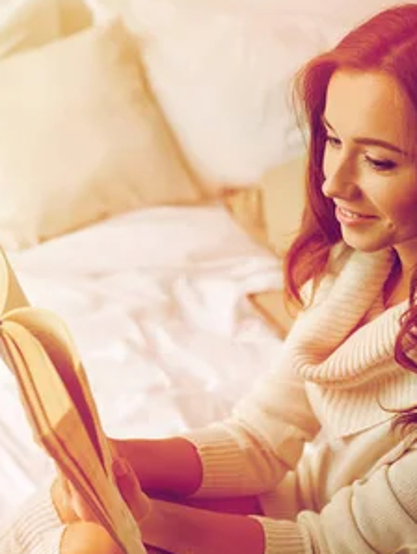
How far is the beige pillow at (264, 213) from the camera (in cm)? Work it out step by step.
Edge pixels: (282, 163), (282, 258)
True size ~ 17.8 cm
Size in pixels = 258 - 163 = 95 px
Focal length ~ 850 px
Distance from the camera = focal length * true size / size in pixels = 850 * 17.8 / 95 = 159.3 cm
